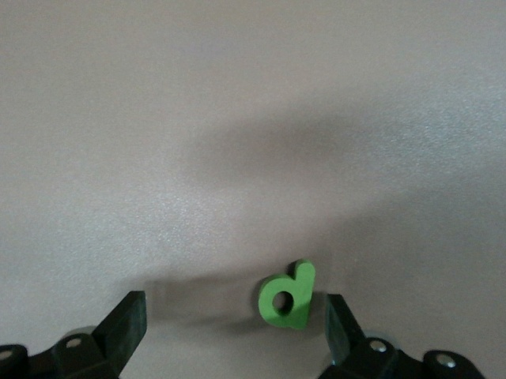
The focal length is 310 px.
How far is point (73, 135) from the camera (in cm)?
15.4
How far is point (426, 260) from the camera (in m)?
0.149
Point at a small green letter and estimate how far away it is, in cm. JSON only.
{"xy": [297, 286], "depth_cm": 14.4}
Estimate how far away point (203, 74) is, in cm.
15.1
